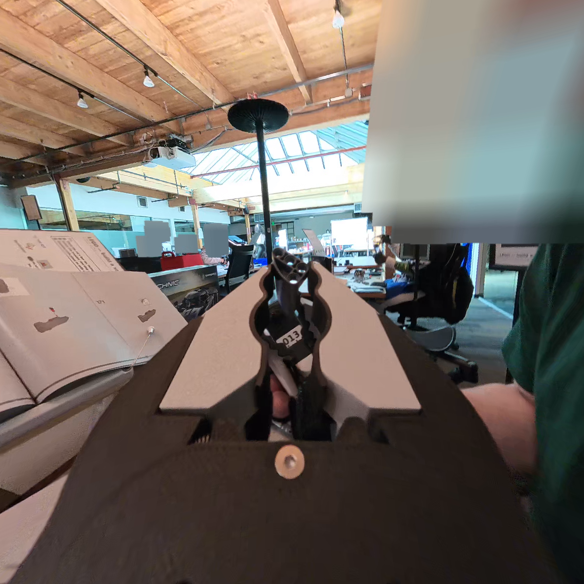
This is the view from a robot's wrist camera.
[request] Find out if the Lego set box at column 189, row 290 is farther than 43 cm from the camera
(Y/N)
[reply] Y
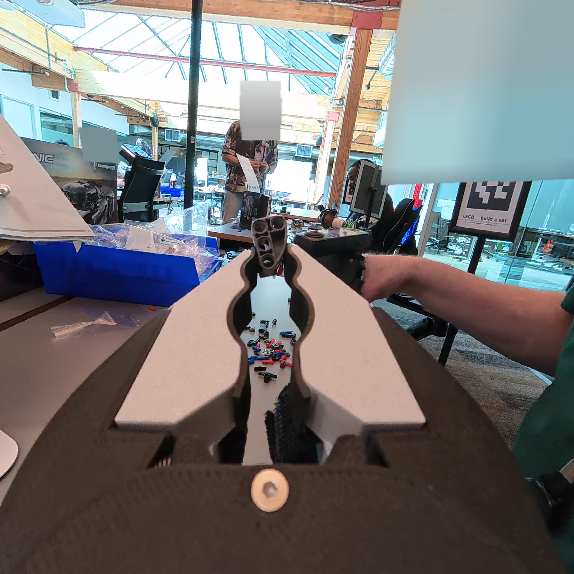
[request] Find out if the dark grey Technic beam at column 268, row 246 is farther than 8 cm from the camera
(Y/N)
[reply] Y
